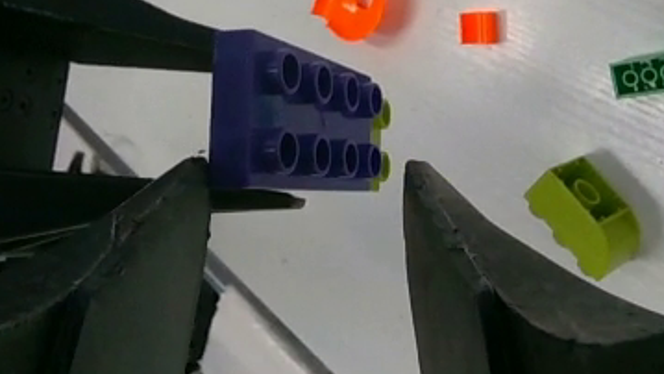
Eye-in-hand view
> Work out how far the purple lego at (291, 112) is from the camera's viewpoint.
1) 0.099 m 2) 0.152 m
2) 0.152 m
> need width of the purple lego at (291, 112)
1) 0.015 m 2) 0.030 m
2) 0.030 m
